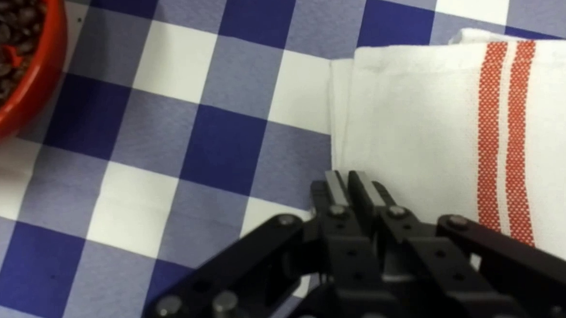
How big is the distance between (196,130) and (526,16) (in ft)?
0.650

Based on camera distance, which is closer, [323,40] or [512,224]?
[512,224]

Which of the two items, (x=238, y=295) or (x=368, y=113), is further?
(x=368, y=113)

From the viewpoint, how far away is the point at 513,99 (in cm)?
17.8

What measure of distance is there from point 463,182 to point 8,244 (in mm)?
239

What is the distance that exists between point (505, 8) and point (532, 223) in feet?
0.398

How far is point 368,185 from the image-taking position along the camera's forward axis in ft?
0.503

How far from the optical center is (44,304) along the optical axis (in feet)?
0.602

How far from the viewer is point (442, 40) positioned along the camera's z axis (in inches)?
7.92

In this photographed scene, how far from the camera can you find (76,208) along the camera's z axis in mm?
190

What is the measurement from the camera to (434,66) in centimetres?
17.8

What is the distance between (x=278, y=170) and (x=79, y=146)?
0.111m

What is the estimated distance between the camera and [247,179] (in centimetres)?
19.1

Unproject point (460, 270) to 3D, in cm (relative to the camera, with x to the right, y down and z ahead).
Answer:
(4.6, 2.9, 9.3)

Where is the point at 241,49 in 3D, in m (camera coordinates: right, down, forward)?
(-0.024, -0.062, 0.201)

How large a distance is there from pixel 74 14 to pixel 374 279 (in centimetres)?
21.9

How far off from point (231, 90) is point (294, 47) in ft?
0.144

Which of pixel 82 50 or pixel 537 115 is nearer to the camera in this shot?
pixel 537 115

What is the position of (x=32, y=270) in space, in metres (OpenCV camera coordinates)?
(-0.132, 0.059, 0.186)

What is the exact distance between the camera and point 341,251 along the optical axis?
99mm

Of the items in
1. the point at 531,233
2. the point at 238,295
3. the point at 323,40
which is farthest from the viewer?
the point at 323,40

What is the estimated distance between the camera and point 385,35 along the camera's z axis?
202 millimetres

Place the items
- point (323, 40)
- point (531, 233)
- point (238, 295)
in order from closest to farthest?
1. point (238, 295)
2. point (531, 233)
3. point (323, 40)
